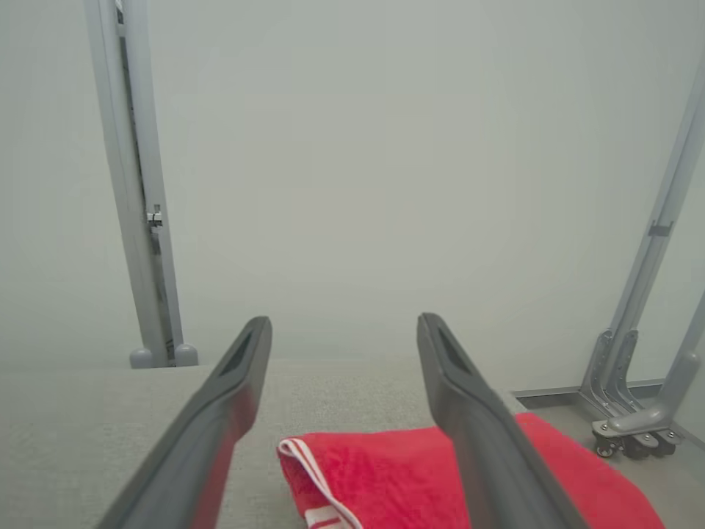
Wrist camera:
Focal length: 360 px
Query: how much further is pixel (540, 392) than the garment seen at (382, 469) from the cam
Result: roughly 27.3 in
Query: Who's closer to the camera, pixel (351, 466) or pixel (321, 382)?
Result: pixel (351, 466)
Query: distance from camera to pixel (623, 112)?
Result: roughly 28.1 in
